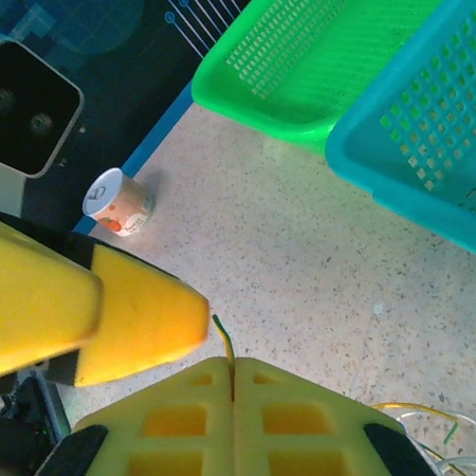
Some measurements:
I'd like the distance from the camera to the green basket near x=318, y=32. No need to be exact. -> Somewhere near 0.51 metres.
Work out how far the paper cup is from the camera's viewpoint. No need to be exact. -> It's roughly 0.52 metres from the lens.
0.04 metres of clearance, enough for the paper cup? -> nope
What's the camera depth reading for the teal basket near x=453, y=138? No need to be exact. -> Approximately 0.30 metres.
